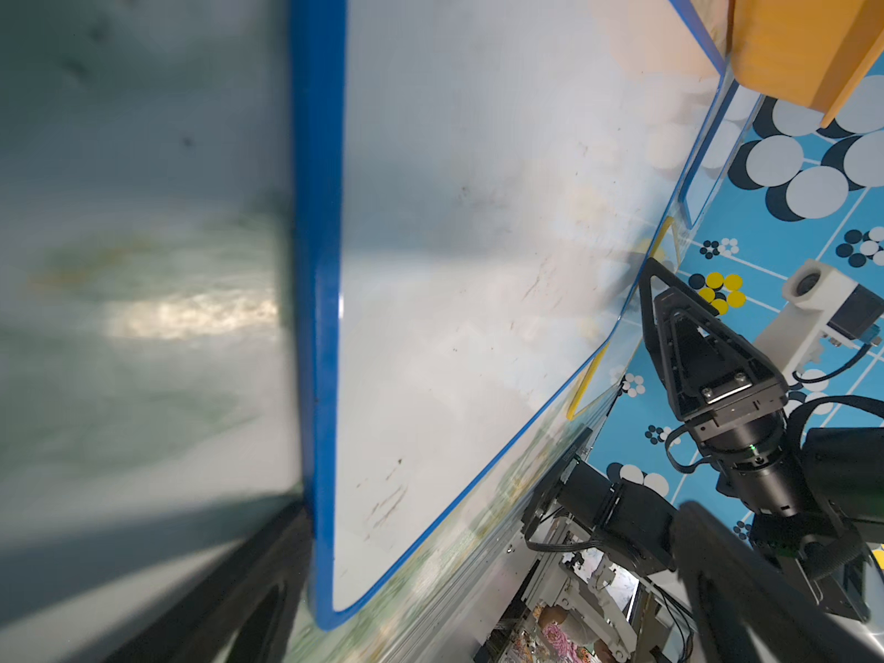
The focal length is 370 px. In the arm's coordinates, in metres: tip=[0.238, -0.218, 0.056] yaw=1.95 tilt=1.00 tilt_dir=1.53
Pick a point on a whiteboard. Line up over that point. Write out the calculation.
Whiteboard: pixel (485, 189)
Going straight down, the gripper lands at: (375, 439)
Error right in the picture ~ 0.052 m
Error up in the picture ~ 0.054 m
Picture right, in the arm's axes = (cos(yaw), sin(yaw)) = (cos(1.95), sin(1.95)) = (-0.370, 0.929)
Picture up, in the arm's axes = (-sin(yaw), cos(yaw)) = (-0.929, -0.370)
Move = error right * picture right + error up * picture up = 0.052 * (-0.370, 0.929) + 0.054 * (-0.929, -0.370) = (-0.069, 0.028) m
New position = tip + move = (0.238, -0.218) + (-0.069, 0.028) = (0.169, -0.190) m
Distance to move = sqrt((-0.069)**2 + 0.028**2) = 0.074 m
Lined up to begin with (within 0.02 m)? 0.074 >= 0.02, so no
